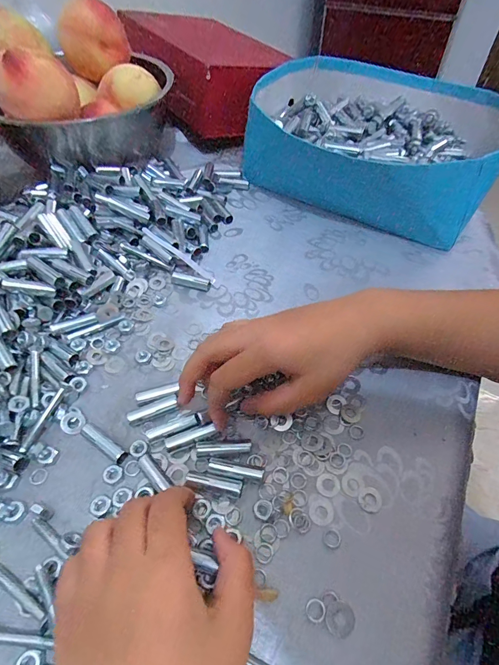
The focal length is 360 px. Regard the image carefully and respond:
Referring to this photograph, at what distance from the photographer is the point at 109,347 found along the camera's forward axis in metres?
0.32

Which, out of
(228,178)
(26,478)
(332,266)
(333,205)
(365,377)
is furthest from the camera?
(228,178)

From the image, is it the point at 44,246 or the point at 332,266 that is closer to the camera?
the point at 44,246

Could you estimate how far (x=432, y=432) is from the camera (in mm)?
268

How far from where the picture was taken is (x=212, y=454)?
250 mm

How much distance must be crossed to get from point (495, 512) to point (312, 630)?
104.0 cm

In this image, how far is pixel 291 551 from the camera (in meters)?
0.22

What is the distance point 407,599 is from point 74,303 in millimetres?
342

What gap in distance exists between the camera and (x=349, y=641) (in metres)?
0.19

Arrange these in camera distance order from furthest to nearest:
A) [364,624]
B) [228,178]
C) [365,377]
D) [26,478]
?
[228,178] → [365,377] → [26,478] → [364,624]

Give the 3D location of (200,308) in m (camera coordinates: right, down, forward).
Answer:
(-0.047, -0.022, 0.354)

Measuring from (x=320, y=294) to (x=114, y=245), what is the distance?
0.21 metres

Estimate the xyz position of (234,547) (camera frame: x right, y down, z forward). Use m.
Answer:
(-0.008, 0.123, 0.198)

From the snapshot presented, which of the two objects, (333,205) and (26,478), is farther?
(333,205)

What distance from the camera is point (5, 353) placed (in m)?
0.29

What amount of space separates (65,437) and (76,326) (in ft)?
0.34

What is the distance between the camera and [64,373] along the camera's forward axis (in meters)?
0.29

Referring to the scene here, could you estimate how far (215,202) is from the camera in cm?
45.4

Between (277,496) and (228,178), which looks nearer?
(277,496)

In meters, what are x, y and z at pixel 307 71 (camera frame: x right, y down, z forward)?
(0.079, -0.353, 0.517)

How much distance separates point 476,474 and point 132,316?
111.5 centimetres

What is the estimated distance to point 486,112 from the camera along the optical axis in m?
0.45

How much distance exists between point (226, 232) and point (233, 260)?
0.164 ft
